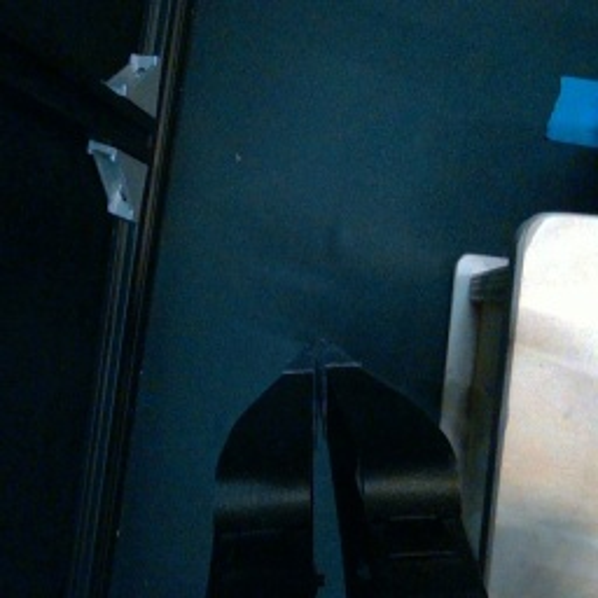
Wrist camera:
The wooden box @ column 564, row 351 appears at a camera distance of 9.4 cm.
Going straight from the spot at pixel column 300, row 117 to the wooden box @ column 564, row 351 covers 17.1 cm.
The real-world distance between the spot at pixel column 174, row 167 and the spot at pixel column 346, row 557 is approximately 20.5 cm.
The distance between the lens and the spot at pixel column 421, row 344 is 20.4 cm.
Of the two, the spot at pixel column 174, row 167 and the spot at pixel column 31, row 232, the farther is the spot at pixel column 174, row 167.
